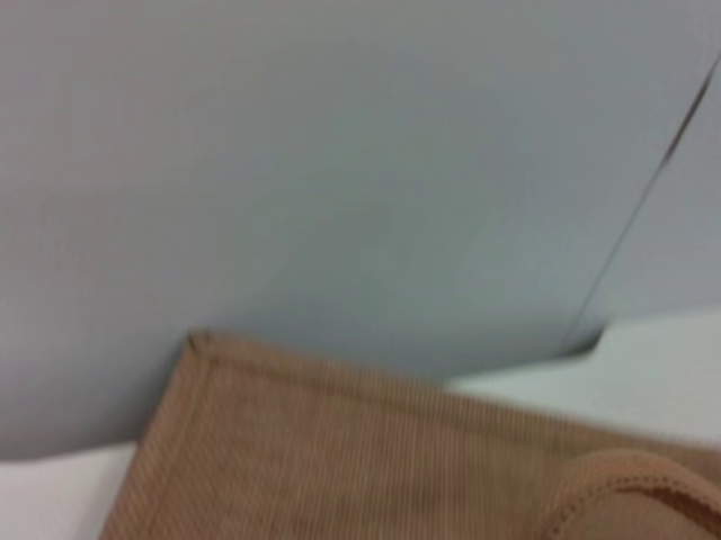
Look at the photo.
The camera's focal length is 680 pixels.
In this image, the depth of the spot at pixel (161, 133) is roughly 25 centimetres.
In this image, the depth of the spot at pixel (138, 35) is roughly 22 centimetres.
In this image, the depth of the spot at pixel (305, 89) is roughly 26 centimetres.
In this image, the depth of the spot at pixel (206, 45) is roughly 23 centimetres.
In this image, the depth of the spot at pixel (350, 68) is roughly 25 centimetres.
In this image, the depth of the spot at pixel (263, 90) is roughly 25 centimetres.
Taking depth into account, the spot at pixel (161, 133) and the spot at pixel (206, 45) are 4 centimetres apart.
